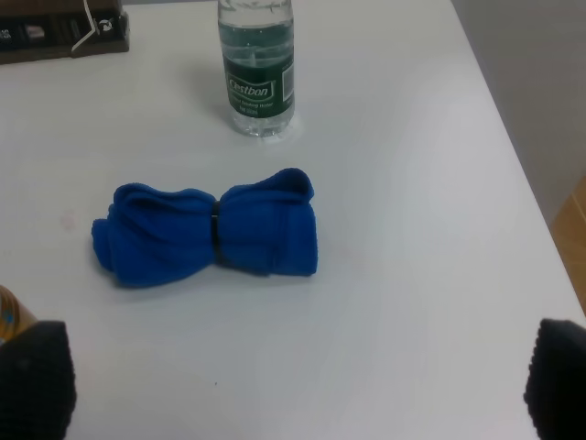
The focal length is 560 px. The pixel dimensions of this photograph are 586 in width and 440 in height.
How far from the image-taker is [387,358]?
392mm

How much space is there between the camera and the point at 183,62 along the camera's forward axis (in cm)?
58.3

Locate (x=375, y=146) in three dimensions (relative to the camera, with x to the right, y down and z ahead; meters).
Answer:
(0.075, -0.069, 0.517)

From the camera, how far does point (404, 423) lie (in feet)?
1.20

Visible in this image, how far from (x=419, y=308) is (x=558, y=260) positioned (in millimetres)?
123

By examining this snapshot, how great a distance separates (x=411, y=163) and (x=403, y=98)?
8.7 centimetres

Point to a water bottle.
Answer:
(259, 70)

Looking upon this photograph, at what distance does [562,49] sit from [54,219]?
73.7 centimetres

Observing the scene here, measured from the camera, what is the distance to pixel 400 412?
0.37 meters

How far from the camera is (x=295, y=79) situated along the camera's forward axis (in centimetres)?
57.1

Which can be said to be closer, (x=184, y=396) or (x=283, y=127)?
(x=184, y=396)

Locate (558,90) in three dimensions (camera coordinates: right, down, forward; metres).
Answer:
(0.418, -0.207, 0.896)

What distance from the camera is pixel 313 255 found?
41.1cm

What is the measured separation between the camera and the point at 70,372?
0.391 feet

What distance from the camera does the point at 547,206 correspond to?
1.19m

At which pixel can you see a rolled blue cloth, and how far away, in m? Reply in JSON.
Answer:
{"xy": [211, 236], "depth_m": 0.399}

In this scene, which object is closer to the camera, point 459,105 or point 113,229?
point 113,229

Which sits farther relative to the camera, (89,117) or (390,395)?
(89,117)

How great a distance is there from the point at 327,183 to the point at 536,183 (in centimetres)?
76.6
